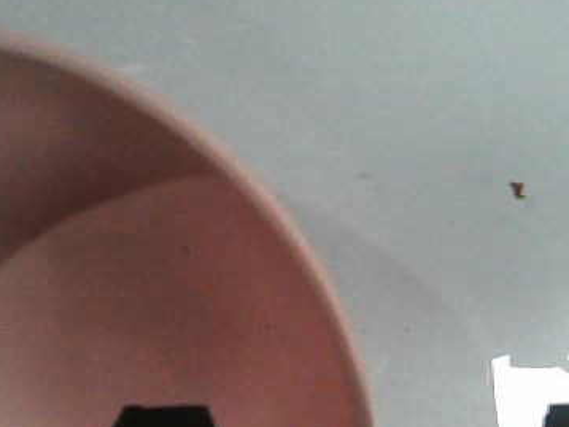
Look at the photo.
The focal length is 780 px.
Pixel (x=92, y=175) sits 15.5 centimeters from the camera.
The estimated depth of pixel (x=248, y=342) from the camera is 16.4 centimeters.
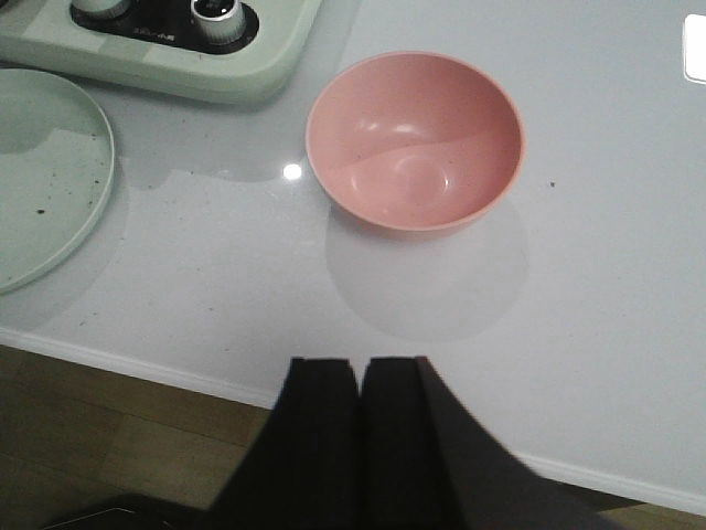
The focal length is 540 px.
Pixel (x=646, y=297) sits 35.4 centimeters from the camera.
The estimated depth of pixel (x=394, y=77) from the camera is 36.4 centimeters.
